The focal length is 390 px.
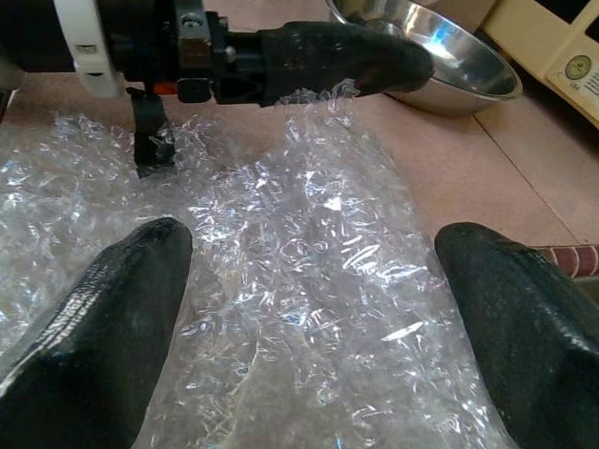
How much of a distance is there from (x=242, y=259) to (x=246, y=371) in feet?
0.10

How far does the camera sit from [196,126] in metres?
0.17

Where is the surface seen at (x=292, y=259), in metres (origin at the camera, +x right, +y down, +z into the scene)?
(-0.002, 0.009, 0.101)

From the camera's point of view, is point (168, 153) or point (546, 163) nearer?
point (168, 153)

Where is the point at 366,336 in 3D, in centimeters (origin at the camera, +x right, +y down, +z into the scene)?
(1.5, 2.6, 8.7)

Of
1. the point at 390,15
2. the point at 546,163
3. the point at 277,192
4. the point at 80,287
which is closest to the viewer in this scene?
the point at 80,287

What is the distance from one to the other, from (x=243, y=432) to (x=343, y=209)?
63 mm

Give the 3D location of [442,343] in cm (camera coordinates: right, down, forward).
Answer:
(3.2, 2.7, 8.6)

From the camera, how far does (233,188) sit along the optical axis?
0.425 ft

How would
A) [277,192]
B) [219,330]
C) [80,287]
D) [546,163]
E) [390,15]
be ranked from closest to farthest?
1. [80,287]
2. [219,330]
3. [277,192]
4. [546,163]
5. [390,15]

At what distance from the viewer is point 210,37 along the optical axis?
0.12m

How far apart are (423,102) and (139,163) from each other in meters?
0.20

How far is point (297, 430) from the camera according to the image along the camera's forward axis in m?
0.08

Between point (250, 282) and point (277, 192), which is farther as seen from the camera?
point (277, 192)

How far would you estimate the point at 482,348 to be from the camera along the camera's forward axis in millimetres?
76

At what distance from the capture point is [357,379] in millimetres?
82

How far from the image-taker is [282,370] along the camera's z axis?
0.269 ft

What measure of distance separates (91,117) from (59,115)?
12 millimetres

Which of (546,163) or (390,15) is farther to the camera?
(390,15)

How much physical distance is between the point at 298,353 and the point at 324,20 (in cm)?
31.6

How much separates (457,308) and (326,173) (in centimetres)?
6.0

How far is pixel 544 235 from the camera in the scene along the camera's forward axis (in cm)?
21.7

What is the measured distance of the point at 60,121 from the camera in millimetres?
149
